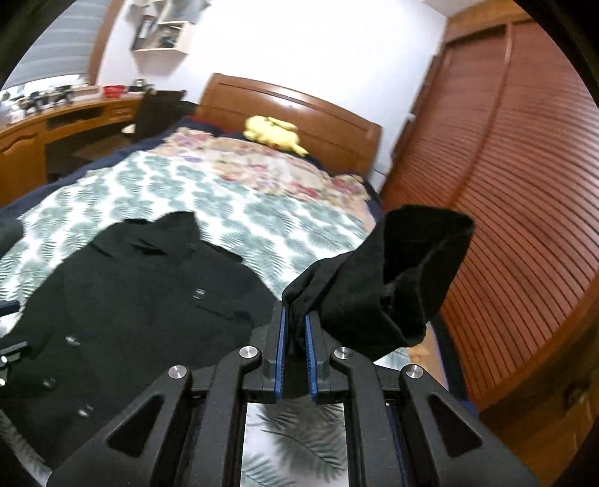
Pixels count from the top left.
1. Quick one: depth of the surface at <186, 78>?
Looks like 1.476 meters.
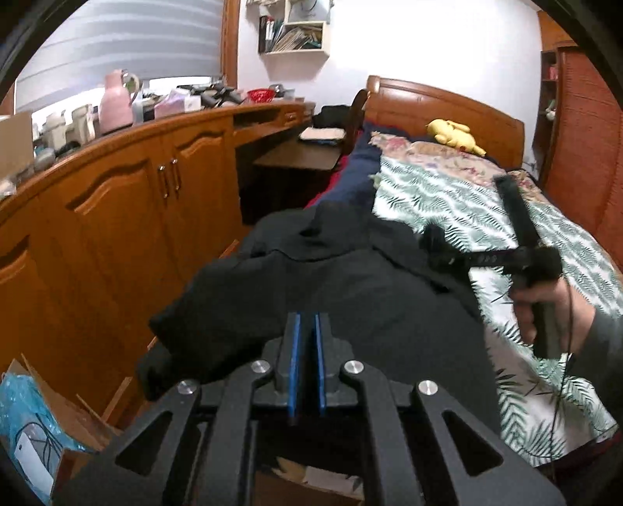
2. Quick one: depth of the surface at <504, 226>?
Looks like 0.587 meters.
